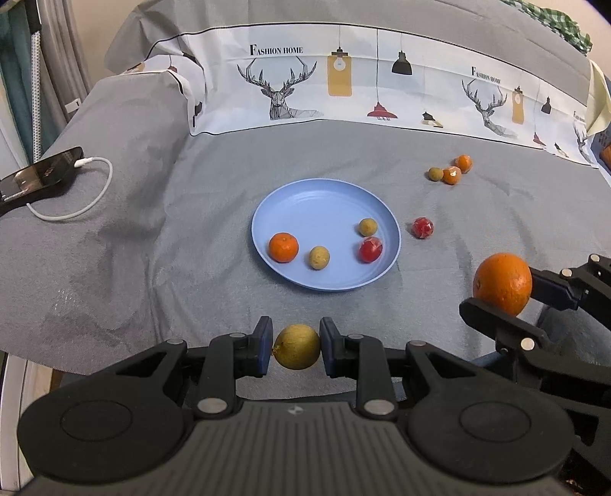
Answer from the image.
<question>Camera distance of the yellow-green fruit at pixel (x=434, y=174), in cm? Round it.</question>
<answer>48</answer>
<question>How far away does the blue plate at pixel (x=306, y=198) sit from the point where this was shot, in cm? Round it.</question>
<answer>43</answer>
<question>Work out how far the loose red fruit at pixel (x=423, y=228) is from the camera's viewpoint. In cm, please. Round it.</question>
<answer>38</answer>
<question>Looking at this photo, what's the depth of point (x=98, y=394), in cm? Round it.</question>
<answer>5</answer>
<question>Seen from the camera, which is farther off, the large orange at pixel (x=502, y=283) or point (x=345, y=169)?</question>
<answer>point (x=345, y=169)</answer>
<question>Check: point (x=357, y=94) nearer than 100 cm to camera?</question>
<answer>Yes</answer>
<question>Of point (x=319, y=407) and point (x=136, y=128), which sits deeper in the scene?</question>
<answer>point (x=136, y=128)</answer>
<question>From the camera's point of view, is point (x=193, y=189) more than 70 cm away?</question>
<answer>No</answer>
